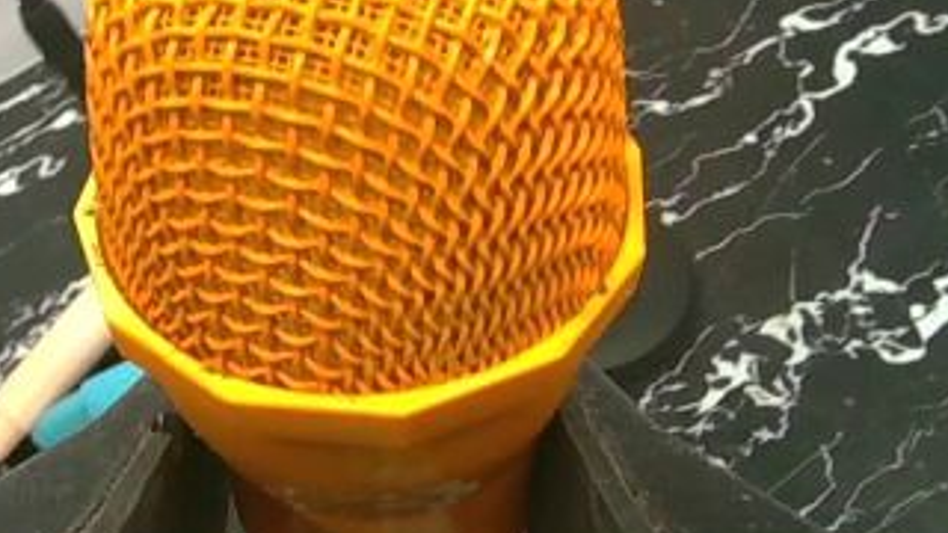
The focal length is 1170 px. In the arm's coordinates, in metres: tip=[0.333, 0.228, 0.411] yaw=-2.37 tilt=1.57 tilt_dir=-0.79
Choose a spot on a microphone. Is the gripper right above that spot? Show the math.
Microphone: pixel (365, 196)
Spot straight below the gripper: (378, 361)
Error right in the image ≈ 0.014 m
Error up in the image ≈ -0.021 m, after correcting for the viewing angle (in raw pixels, the point is above the landing spot)
Image right, in the arm's axes = (cos(yaw), sin(yaw)) = (cos(-2.37), sin(-2.37)) = (-0.717, -0.697)
Image up, in the arm's axes = (-sin(yaw), cos(yaw)) = (0.697, -0.717)
Move = error right · image right + error up · image up = 0.014 · (-0.717, -0.697) + (-0.021) · (0.697, -0.717) = (-0.025, 0.005) m
New position = tip + move = (0.333, 0.228) + (-0.025, 0.005) = (0.308, 0.233) m
Distance to move = √((-0.025)² + 0.005²) = 0.025 m
Lined up (within 0.02 m)? 0.025 ≥ 0.02, so no
